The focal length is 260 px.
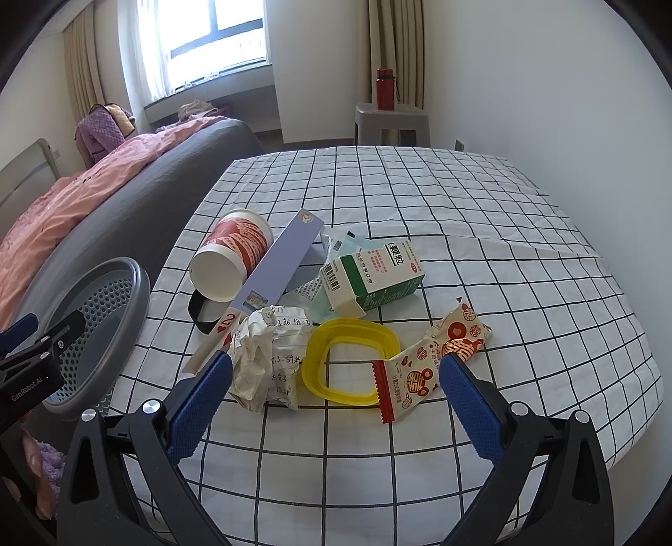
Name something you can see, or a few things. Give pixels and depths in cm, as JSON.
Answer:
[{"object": "paper ball", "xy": [269, 357], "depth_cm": 15.4}]

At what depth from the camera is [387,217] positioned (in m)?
0.34

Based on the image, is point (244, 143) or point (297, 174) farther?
point (244, 143)

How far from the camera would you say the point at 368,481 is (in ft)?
0.44

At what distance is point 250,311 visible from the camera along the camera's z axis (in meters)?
0.19

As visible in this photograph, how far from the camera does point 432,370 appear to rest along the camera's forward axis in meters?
0.17

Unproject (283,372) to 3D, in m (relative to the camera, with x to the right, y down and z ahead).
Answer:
(-0.035, 0.060, 0.161)

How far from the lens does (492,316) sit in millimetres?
219

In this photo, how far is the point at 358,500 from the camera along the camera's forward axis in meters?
0.12

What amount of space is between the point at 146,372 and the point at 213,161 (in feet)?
2.70

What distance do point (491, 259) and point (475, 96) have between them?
0.98m

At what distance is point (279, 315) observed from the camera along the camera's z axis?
181 millimetres

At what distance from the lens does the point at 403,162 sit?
483 millimetres

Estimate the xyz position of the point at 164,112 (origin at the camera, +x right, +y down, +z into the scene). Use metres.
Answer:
(-1.644, -1.618, 1.650)

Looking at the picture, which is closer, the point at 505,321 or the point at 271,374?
the point at 271,374

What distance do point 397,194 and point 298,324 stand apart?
0.29m

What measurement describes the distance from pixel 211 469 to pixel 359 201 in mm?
372

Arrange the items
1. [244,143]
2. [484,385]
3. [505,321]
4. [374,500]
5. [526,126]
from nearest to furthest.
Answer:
1. [484,385]
2. [374,500]
3. [505,321]
4. [526,126]
5. [244,143]
